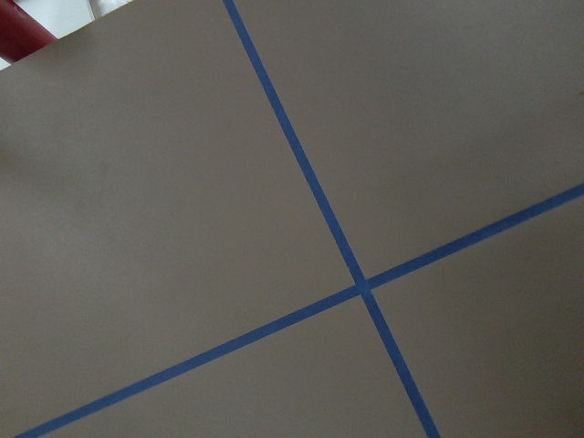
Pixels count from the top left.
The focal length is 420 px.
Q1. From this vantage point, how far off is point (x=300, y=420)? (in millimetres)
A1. It's roughly 377 millimetres from the lens.

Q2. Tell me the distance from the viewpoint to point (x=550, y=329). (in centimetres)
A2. Maybe 35.9 centimetres.

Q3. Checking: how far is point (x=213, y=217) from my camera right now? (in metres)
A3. About 0.422 metres from the camera.

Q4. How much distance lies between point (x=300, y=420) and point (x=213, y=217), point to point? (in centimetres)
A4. approx 20.5 centimetres

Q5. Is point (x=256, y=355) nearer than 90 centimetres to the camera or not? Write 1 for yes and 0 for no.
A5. 1

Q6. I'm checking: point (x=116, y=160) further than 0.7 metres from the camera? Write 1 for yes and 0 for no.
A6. 0

